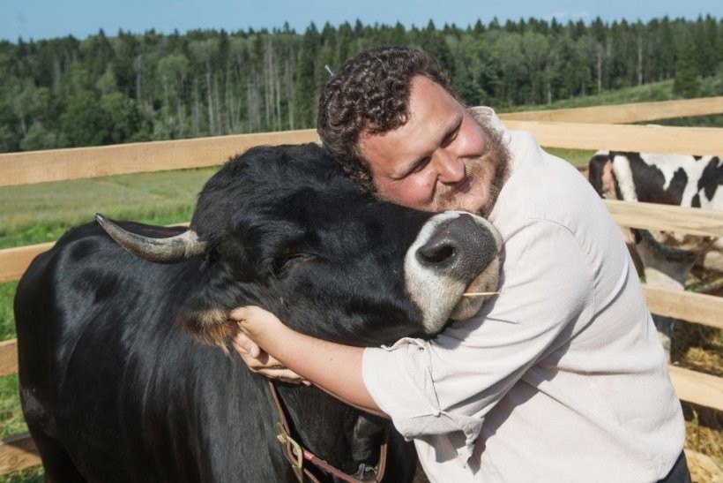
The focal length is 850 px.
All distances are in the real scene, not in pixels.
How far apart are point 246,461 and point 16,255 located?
2440mm

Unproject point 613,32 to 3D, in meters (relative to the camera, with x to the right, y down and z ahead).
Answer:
(19.86, -16.49, 67.19)

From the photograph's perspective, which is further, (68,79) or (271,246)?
(68,79)

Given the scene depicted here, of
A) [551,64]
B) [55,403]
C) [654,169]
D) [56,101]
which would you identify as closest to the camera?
[55,403]

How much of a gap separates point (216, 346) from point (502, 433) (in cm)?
120

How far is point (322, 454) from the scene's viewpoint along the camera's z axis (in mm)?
2836

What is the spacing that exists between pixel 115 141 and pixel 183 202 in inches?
1125

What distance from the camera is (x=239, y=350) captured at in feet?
8.63

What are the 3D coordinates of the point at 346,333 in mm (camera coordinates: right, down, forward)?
(-41, 261, 2428)

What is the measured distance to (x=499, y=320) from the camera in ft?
6.84

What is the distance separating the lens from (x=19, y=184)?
451cm

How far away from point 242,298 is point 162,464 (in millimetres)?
1081

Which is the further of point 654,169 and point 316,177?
point 654,169

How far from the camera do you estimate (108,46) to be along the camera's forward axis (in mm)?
60031

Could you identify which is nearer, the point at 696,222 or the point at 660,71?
the point at 696,222

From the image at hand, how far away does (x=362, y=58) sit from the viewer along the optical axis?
230 cm

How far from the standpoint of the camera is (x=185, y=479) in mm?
3197

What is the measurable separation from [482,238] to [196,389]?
5.05ft

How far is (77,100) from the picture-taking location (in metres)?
46.3

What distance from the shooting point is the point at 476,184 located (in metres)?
2.24

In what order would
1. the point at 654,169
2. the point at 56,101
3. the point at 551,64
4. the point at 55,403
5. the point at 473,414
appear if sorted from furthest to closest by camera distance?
the point at 551,64 > the point at 56,101 > the point at 654,169 > the point at 55,403 > the point at 473,414

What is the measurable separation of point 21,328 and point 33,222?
1067cm

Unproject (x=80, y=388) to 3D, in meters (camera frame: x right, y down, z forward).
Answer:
(-1.26, 0.66, 3.82)
